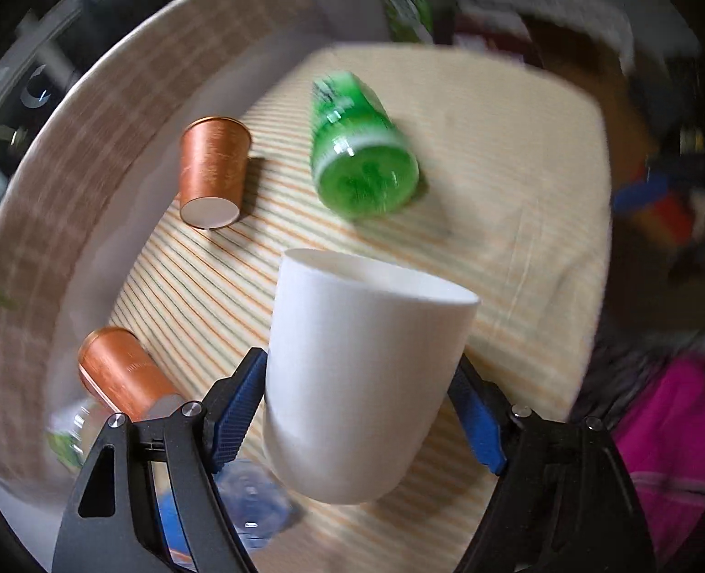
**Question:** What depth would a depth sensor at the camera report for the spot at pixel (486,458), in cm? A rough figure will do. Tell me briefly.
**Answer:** I'd say 7 cm.

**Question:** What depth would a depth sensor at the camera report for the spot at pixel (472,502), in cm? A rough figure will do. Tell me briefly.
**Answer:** I'd say 11 cm.

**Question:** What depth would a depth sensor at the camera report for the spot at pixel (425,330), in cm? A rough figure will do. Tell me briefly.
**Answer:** I'd say 7 cm.

